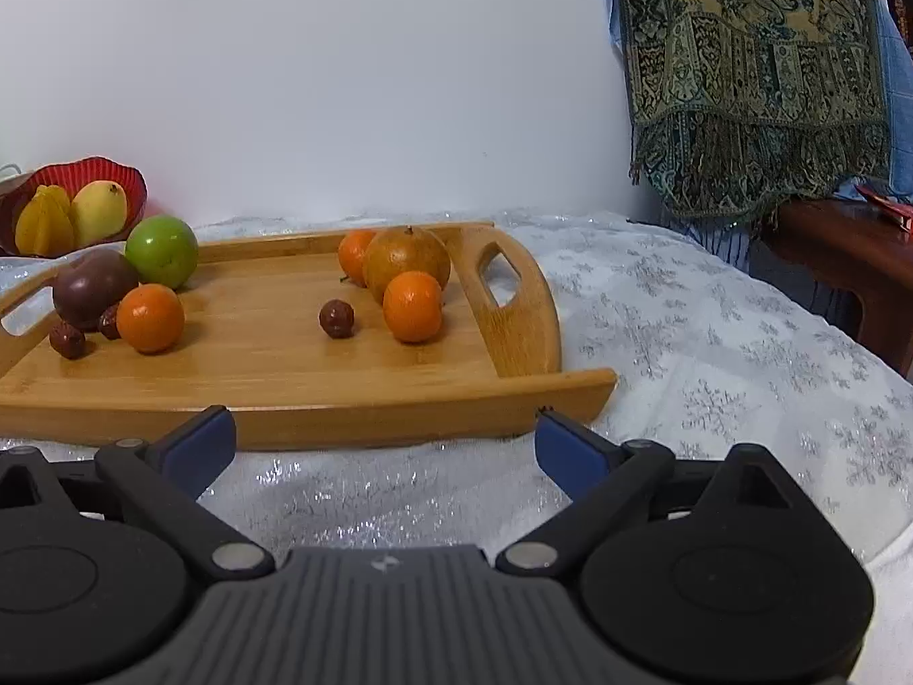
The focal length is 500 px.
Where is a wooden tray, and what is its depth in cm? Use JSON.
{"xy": [259, 400], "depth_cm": 19.1}
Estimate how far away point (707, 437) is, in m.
0.19
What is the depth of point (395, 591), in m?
0.05
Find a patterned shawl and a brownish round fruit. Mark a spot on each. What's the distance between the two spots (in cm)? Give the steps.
Patterned shawl: at (749, 44), depth ≈ 52.4 cm
Brownish round fruit: at (405, 263), depth ≈ 28.5 cm
Offset in the image plane ≈ 62.2 cm
Depth offset = 52.4 − 28.5 = 23.9 cm
Total distance = √(offset in the image plane² + depth offset²) = √(62.2² + 23.9²) = 66.6 cm
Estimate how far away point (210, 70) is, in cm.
64.0
